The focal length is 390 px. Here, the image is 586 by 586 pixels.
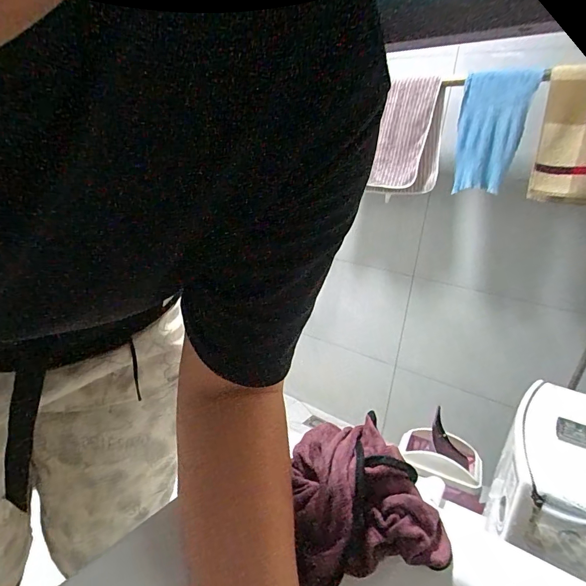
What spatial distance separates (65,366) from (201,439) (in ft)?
0.733

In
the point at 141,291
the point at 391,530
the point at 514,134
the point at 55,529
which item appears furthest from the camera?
the point at 514,134

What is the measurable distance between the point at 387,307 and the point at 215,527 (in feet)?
4.676

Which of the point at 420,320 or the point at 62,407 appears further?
the point at 420,320

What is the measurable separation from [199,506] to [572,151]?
1187mm

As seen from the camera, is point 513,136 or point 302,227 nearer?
point 302,227

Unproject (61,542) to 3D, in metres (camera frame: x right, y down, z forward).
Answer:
(-0.305, 0.329, 0.518)

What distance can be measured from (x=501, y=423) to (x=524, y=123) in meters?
0.869

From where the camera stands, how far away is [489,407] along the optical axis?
50.07 inches

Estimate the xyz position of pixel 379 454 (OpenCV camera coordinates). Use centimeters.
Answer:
(7.7, 14.5, 35.4)

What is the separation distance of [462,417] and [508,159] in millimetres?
800

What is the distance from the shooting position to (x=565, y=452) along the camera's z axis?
570 millimetres

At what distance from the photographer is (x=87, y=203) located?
456 millimetres

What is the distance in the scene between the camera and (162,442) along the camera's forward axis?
1.730 ft

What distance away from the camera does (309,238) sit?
1.045ft

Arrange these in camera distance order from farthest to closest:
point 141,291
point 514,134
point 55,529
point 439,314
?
1. point 439,314
2. point 514,134
3. point 55,529
4. point 141,291

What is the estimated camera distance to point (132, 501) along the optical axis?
1.700ft

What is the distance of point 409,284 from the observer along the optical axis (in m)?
1.571

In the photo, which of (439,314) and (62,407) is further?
(439,314)

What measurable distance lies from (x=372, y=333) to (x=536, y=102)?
0.986 m

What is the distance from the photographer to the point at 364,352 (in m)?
1.710

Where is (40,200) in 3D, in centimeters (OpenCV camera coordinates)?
(-28.6, -10.4, 44.5)

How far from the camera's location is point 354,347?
5.720ft
